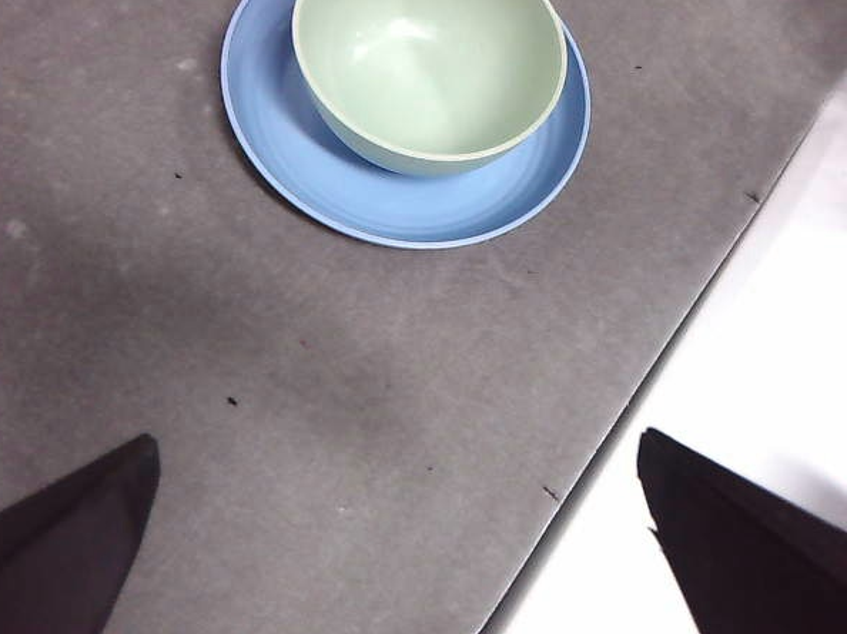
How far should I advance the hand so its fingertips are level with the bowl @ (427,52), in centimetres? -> 29.8 cm.
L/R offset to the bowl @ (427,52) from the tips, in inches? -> Right 0.5 in.
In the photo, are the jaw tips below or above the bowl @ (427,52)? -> Below.
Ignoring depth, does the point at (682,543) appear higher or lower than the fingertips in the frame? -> Lower.
